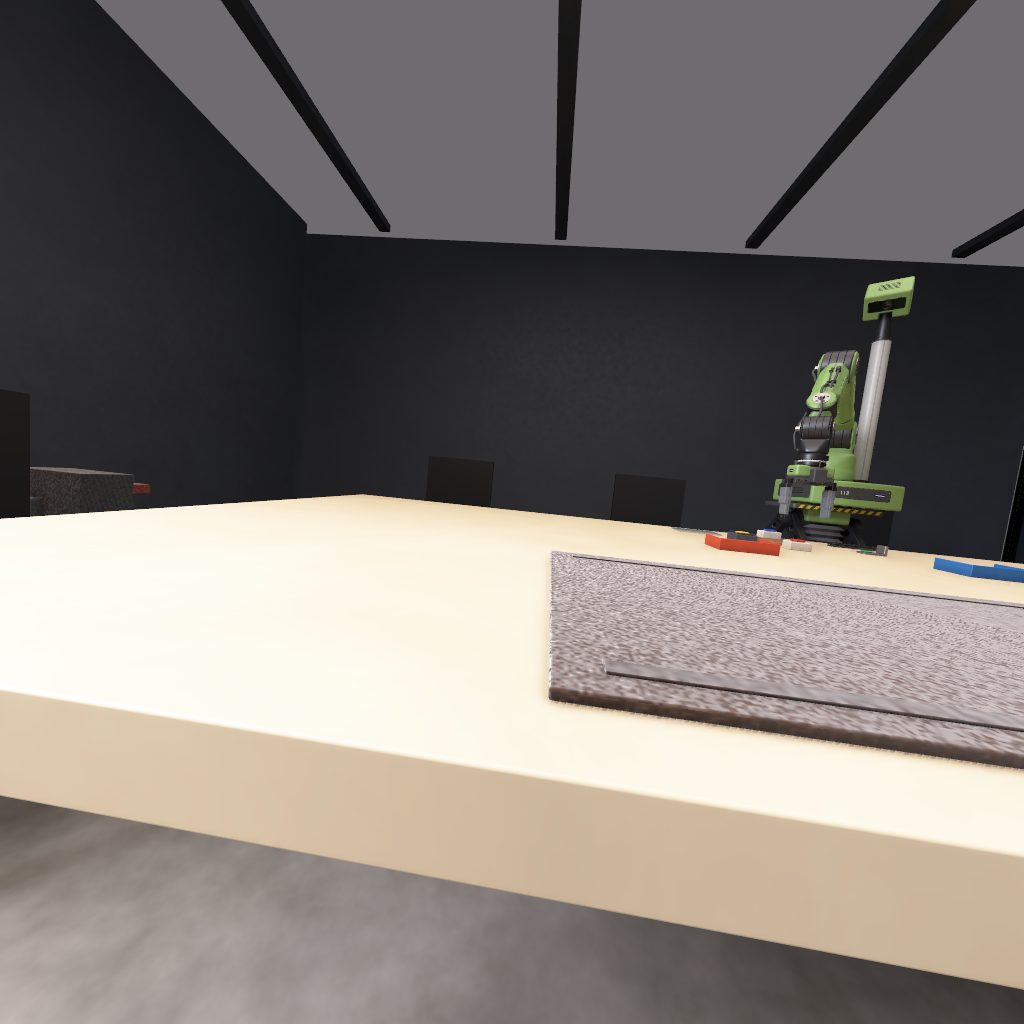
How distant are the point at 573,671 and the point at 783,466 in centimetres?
422.8

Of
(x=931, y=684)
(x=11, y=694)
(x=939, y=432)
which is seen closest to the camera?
(x=11, y=694)

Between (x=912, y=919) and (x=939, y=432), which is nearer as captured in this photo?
(x=912, y=919)

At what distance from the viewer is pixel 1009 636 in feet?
1.215

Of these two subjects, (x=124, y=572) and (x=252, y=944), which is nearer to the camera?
(x=124, y=572)

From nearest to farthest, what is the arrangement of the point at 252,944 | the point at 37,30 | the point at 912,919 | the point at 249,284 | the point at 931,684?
the point at 912,919 → the point at 931,684 → the point at 252,944 → the point at 37,30 → the point at 249,284

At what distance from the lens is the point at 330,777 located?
157mm

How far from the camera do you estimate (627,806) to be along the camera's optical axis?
0.479 ft

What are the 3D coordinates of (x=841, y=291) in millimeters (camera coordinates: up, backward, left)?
(1906, -3501, -2849)

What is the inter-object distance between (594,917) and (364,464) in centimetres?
383.1

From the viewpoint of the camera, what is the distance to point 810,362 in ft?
11.700

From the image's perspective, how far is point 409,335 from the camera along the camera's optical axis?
388.9cm

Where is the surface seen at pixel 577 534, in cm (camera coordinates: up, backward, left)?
(-4.8, -86.7, -14.0)

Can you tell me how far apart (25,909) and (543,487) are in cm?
349.0

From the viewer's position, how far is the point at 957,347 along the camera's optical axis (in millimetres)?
3447

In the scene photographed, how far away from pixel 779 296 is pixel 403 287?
11.166ft

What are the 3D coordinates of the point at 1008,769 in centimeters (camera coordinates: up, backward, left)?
(-11.4, -17.9, -22.0)

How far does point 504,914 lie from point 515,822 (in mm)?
933

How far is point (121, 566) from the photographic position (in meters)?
0.343

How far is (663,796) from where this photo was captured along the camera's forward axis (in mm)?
145

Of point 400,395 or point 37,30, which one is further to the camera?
point 400,395

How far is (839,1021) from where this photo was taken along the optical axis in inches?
26.76

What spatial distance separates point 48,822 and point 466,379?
11.830ft
